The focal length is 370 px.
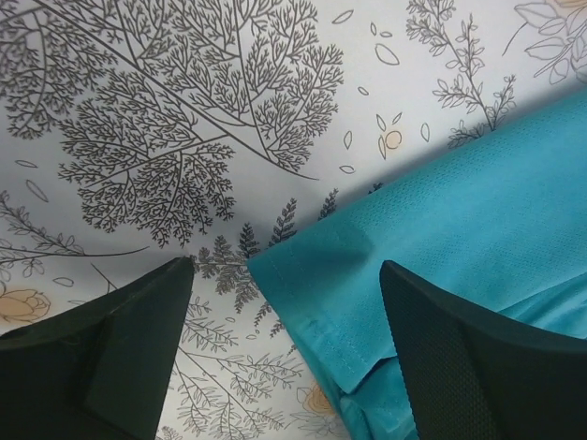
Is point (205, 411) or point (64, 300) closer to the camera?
point (64, 300)

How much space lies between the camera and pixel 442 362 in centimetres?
9.1

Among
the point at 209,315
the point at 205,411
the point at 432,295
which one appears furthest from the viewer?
the point at 205,411

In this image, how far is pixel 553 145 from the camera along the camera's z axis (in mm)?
150

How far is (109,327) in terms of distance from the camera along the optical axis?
3.26 inches

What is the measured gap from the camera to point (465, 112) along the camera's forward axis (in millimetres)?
148

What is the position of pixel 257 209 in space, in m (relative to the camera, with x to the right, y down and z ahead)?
(-0.014, -0.004, 0.146)

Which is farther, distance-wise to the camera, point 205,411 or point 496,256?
point 205,411

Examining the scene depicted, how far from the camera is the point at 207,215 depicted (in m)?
0.142

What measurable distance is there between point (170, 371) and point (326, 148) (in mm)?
98

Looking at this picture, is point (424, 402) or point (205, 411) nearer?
point (424, 402)

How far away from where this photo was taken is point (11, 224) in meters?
0.124

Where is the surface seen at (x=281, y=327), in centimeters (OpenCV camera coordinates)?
(-0.6, 5.3, 18.2)

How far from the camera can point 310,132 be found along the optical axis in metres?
0.136

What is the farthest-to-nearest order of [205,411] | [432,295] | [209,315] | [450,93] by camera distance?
[205,411] → [209,315] → [450,93] → [432,295]

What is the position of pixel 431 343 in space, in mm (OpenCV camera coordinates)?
(37, 33, 98)

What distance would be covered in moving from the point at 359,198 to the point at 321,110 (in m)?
0.042

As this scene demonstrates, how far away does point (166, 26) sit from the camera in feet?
0.353

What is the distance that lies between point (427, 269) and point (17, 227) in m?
0.163

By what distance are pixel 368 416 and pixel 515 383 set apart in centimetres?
17.0

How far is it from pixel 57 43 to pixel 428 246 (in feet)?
0.495

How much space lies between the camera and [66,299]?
0.144m

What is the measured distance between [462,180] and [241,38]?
0.099m
